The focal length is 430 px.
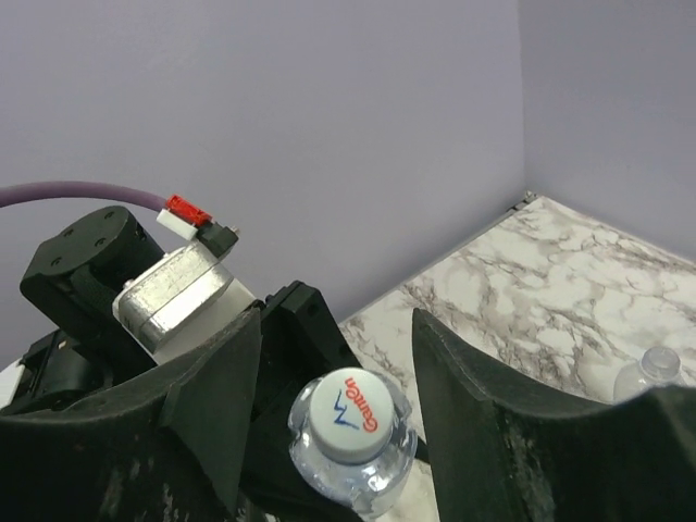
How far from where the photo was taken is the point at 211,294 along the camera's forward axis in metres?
0.183

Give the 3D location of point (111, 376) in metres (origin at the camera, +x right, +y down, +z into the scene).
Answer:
(-0.153, 0.072, 0.269)

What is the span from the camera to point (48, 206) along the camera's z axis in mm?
506

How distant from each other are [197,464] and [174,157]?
1.741 ft

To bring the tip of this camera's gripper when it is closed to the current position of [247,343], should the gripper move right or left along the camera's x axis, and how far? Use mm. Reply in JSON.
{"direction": "left", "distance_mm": 26}

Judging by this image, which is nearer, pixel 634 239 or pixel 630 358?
pixel 630 358

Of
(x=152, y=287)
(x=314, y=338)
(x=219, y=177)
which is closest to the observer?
(x=152, y=287)

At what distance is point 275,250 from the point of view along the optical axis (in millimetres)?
692

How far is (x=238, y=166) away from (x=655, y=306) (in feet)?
2.150

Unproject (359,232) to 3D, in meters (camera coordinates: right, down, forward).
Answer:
(0.014, -0.057, 0.759)

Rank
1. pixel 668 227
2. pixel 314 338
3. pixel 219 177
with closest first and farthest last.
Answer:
1. pixel 314 338
2. pixel 219 177
3. pixel 668 227

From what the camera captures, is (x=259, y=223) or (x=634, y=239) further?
(x=634, y=239)

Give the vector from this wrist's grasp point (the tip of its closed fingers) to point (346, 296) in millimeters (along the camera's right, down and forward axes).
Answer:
(-4, 42, 669)

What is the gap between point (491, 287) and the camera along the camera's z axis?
0.761m

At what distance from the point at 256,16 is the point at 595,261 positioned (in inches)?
25.80

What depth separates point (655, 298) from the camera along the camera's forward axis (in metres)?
0.653

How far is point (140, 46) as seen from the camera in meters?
0.473

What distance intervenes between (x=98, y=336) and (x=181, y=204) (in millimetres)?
116

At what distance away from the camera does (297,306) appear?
225mm

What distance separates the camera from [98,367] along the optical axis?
26.9 cm

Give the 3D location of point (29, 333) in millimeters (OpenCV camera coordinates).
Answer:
(-433, 93, 567)

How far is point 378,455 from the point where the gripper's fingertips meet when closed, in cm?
5.9

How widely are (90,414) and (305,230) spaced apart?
0.642 m

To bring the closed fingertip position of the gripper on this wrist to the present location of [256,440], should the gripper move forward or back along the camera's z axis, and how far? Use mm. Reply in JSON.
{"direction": "forward", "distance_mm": 63}

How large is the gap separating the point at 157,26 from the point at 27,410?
414 millimetres

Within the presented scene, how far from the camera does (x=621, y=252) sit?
2.399ft
